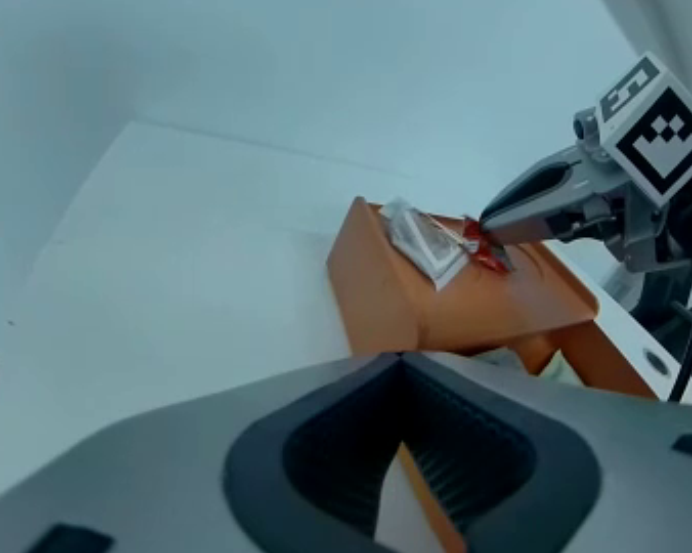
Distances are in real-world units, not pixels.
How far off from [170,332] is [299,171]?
30.2cm

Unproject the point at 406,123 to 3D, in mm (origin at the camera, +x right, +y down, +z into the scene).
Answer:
(104, -272, 498)

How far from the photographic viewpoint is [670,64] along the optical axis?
552mm

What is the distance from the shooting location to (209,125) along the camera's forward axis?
40.8 centimetres

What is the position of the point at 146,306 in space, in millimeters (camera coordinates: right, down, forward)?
(-139, 25, 207)

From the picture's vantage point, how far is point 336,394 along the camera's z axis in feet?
0.284

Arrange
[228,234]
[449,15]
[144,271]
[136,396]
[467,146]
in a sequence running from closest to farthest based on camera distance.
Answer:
[136,396] < [144,271] < [228,234] < [449,15] < [467,146]

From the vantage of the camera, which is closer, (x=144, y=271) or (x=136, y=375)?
(x=136, y=375)

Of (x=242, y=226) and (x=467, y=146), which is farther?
(x=467, y=146)

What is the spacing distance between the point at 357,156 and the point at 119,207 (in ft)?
1.255

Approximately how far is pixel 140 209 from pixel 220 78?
0.762 ft

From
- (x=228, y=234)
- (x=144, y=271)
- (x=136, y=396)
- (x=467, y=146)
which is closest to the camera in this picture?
(x=136, y=396)

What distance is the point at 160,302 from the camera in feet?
0.702

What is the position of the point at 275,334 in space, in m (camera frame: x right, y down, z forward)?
(-0.052, 0.043, 0.234)

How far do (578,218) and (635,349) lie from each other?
390 mm

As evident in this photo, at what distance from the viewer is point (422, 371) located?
10.1 centimetres

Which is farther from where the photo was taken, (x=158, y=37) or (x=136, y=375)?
(x=158, y=37)

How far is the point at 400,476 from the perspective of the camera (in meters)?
0.184

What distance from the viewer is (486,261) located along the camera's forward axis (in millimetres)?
268

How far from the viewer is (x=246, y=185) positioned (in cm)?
35.8

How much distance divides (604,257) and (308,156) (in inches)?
64.09

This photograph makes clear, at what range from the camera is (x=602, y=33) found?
43.6 cm

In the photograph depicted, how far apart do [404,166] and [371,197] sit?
16.5 centimetres
